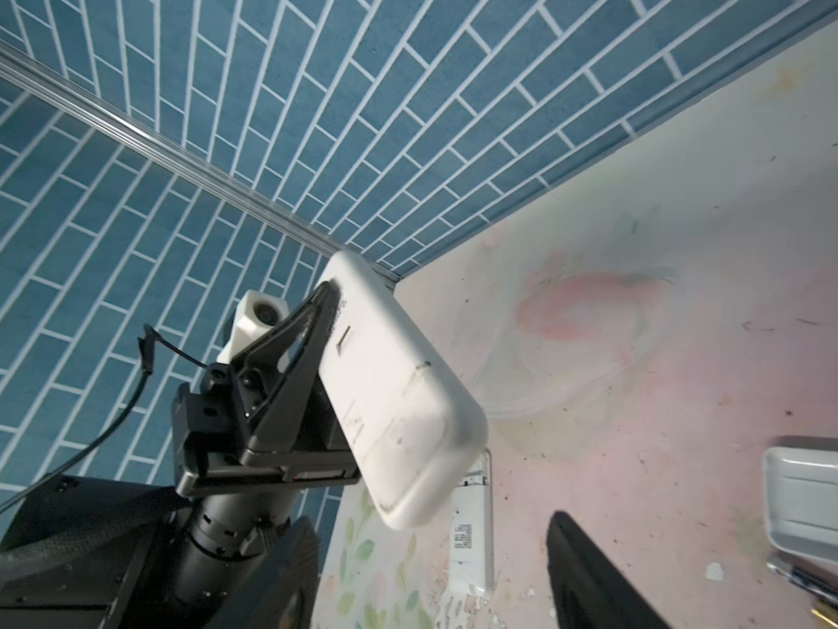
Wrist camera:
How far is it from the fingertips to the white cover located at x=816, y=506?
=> About 254 mm.
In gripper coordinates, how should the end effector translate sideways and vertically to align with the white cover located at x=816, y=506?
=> Right 226 mm, down 88 mm.
